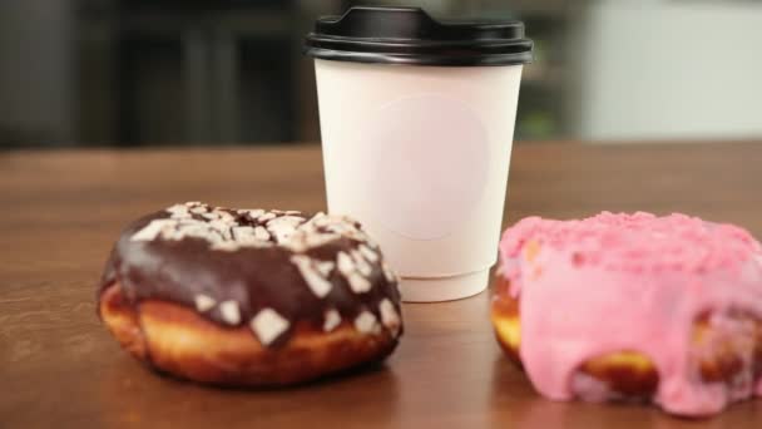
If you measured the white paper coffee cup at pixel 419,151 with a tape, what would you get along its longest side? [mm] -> I'd say 116 mm.
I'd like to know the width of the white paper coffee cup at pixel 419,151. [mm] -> 76 mm wide.
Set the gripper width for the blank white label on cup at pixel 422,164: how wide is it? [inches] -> I'd put it at 2.0 in.
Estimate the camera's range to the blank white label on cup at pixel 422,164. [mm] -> That's 575 mm.
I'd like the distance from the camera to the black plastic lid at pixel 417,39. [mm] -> The black plastic lid at pixel 417,39 sits about 555 mm away.
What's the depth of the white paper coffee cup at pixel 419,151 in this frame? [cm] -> About 57.3 cm from the camera.
